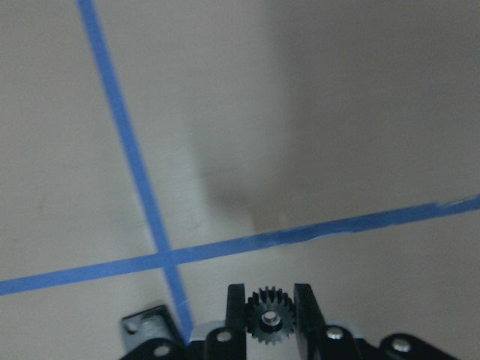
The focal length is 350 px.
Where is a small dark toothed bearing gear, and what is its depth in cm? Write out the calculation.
Location: (268, 309)
Edges: (270, 289), (270, 341)
Apparent span = 341 - 289 = 52 px
Real span ≈ 2.1 cm
Depth = focal length * real span / apparent span = 350 * 2.1 / 52 = 14.1 cm
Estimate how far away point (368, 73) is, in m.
0.196
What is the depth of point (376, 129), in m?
0.201
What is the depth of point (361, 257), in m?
0.213
